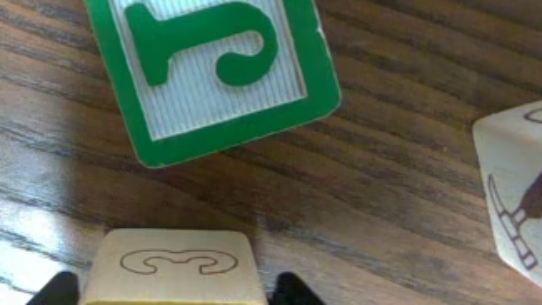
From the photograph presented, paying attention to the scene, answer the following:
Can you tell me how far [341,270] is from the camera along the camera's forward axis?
116 millimetres

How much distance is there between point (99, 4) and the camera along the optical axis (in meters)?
0.07

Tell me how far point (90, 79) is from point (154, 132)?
34 millimetres

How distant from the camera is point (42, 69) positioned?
9.8cm

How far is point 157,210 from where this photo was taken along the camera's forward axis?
107 millimetres

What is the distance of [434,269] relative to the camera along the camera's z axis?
119 millimetres

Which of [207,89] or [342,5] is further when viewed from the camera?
[342,5]

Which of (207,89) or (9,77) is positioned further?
(9,77)

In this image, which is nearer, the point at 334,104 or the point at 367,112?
the point at 334,104

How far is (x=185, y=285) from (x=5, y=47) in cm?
5.7

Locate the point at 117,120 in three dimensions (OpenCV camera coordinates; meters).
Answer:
(-0.030, -0.006, 0.102)

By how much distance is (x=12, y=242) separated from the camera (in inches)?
4.10

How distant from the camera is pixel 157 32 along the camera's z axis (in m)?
0.07

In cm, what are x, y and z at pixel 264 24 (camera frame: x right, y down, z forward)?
(-0.1, -1.7, 7.2)

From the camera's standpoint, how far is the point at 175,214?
0.11 meters

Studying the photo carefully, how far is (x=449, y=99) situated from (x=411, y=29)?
0.051 ft

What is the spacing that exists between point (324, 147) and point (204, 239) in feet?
0.10

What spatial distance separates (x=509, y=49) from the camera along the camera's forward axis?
0.365ft

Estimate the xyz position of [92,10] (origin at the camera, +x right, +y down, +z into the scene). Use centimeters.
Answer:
(-2.4, -1.9, 6.9)

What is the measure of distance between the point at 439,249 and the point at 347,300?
2.1cm

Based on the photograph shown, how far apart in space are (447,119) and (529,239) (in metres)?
0.03
